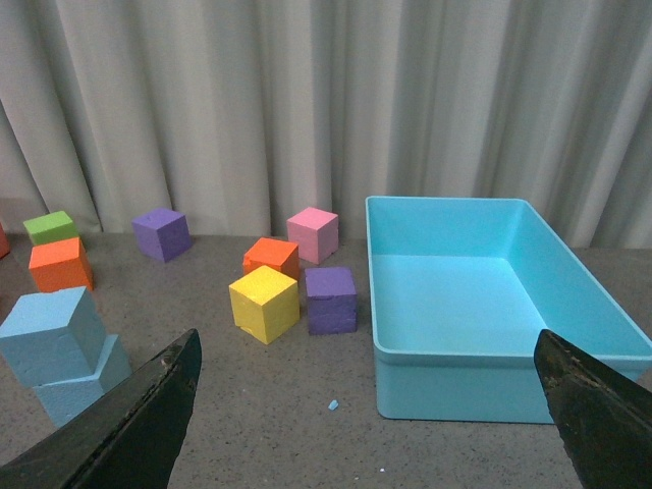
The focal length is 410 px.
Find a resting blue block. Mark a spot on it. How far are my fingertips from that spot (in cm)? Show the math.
Where the fingertips would meet: at (358, 340), depth ≈ 10.0 cm
Resting blue block: at (53, 333), depth ≈ 33.1 cm
Forward = object depth - fingertip depth = 33.1 - 10.0 = 23.1 cm
Right of the fingertips ≈ -23.3 cm
Down from the fingertips ≈ 4.7 cm
Distance = sqrt(forward^2 + right^2 + down^2) = sqrt(23.1^2 + (-23.3)^2 + 4.7^2) = 33.1 cm
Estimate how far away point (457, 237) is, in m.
0.64
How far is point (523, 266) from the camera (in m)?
0.58
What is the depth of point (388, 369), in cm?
34.7
